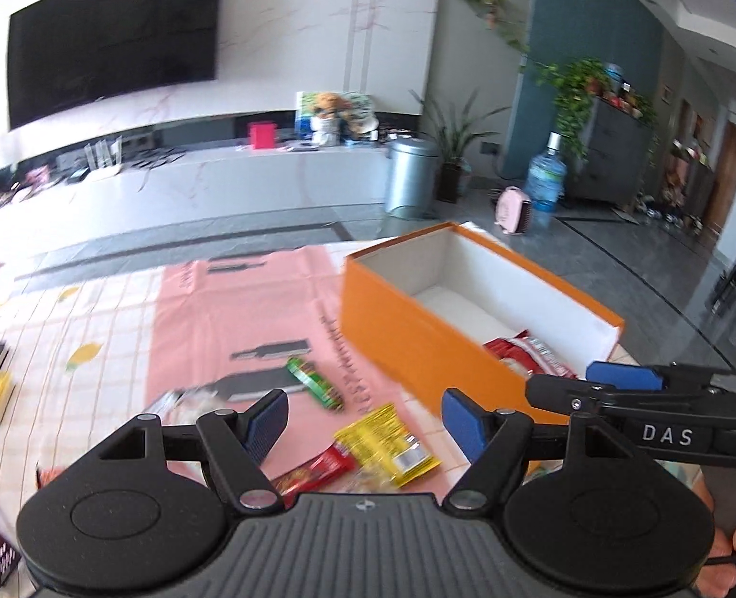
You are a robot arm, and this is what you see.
From where the picture was taken, the pink mat located at (249, 316) is about 450 millimetres away.
From where the picture was taken, the yellow packet located at (387, 443) is about 307 millimetres away.
From where the picture was taken, the green packet located at (316, 384) is about 352 millimetres away.
From where the picture was taken, the orange box located at (411, 335) is about 347 millimetres away.
From where the picture was taken, point (355, 105) is about 1713 millimetres away.
From where the picture was taken, the red packet located at (316, 472) is about 276 millimetres away.
